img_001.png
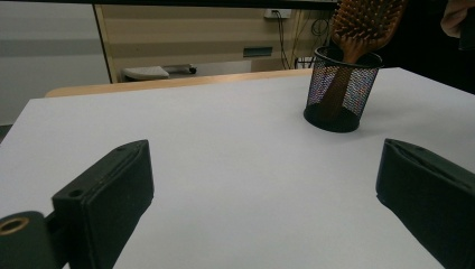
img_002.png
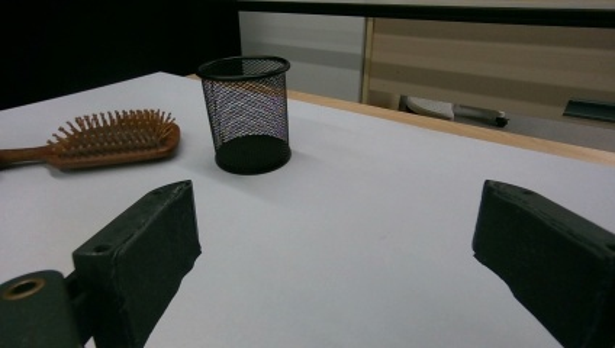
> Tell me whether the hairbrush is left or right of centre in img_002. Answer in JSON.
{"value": "left"}
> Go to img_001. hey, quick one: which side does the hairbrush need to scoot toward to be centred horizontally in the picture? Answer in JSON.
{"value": "left"}
